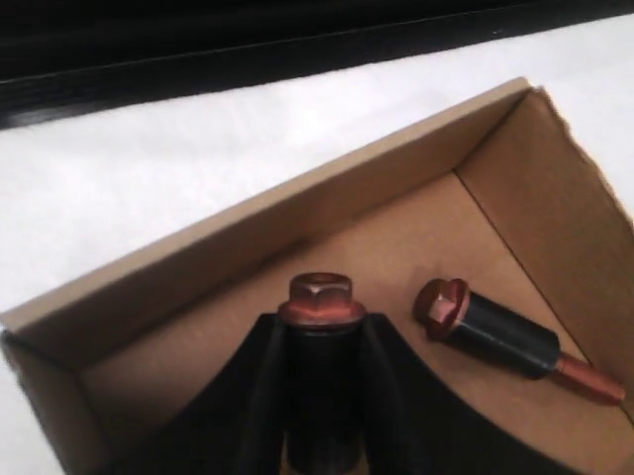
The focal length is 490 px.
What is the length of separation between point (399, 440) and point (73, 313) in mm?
82

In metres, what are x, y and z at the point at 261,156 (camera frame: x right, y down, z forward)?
(-0.022, -0.023, 0.188)

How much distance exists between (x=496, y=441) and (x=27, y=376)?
9.4cm

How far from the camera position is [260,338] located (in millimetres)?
100

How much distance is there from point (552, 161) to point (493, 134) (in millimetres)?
26

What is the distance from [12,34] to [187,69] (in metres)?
0.061

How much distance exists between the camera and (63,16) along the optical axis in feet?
0.556

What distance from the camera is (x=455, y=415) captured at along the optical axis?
0.074 meters

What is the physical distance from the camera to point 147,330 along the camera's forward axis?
15.4 cm

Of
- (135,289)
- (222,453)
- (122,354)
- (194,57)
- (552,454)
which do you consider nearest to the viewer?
(222,453)

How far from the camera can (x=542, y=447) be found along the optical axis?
0.173 meters

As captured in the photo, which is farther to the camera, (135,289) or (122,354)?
(122,354)

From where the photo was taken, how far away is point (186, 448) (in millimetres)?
65

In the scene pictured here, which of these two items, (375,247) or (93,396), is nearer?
(93,396)

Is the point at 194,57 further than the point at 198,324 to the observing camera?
Yes

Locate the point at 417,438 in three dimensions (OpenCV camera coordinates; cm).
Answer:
(1.4, 3.0, 6.7)

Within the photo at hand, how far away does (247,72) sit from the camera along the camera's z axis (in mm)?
207

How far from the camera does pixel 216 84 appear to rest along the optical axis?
20.0 centimetres

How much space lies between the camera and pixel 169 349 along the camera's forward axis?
15.3cm

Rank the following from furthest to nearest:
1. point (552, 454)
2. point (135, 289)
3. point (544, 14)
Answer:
point (544, 14) > point (552, 454) > point (135, 289)

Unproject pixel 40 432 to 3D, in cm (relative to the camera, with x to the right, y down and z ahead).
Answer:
(-7.7, 6.0, 13.7)

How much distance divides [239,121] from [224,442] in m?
0.144

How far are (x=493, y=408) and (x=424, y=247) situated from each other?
0.203ft
